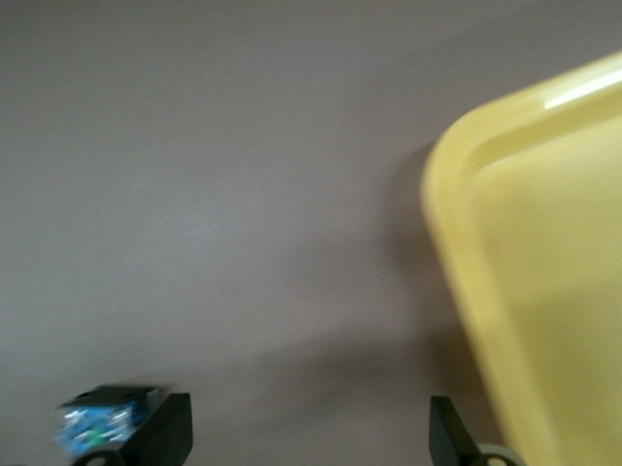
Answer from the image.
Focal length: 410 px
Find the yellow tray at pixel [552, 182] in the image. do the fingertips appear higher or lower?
Lower.

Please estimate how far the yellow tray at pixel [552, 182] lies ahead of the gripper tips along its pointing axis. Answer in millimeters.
50 mm.

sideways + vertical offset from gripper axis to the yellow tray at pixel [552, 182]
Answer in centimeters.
Right by 11.7 cm, up by 9.1 cm.

